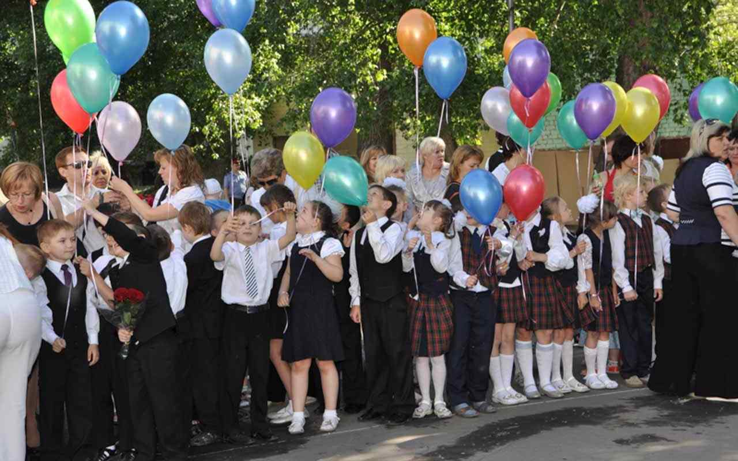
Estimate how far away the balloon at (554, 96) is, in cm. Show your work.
Edges: (551, 72), (549, 113)
Real size: about 33.1 cm
Size in pixels = sqrt((551 - 549)^2 + (113 - 72)^2) = 41 px
Focal length: about 970 px
Distance = focal length * real size / size in pixels = 970 * 33.1 / 41 = 783.1 cm
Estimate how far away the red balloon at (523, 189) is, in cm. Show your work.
Edges: (523, 164), (523, 221)
Real size: about 39.7 cm
Size in pixels = 221 - 164 = 57 px
Distance = focal length * real size / size in pixels = 970 * 39.7 / 57 = 675.6 cm
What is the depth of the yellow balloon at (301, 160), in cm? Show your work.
Edges: (304, 130), (304, 189)
Real size: about 40.0 cm
Size in pixels = 189 - 130 = 59 px
Distance = focal length * real size / size in pixels = 970 * 40.0 / 59 = 657.6 cm
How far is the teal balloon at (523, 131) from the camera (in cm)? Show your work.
Edges: (507, 128), (544, 128)
Real size: about 28.6 cm
Size in pixels = 544 - 507 = 37 px
Distance = focal length * real size / size in pixels = 970 * 28.6 / 37 = 749.8 cm
